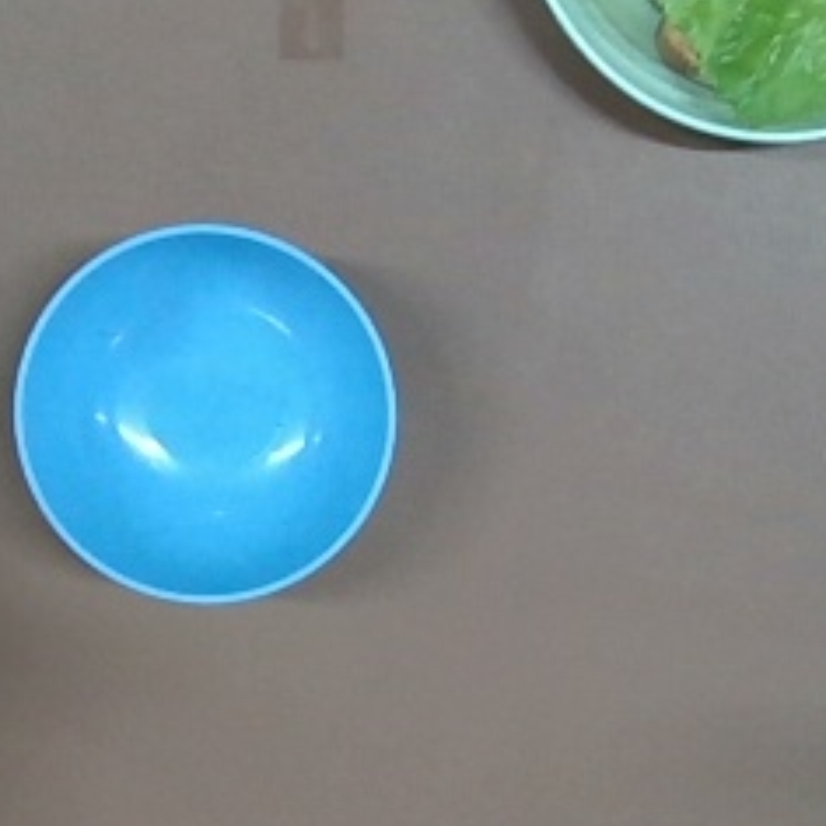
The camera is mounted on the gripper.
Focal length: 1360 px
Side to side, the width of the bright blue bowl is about 13cm.
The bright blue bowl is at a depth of 52cm.
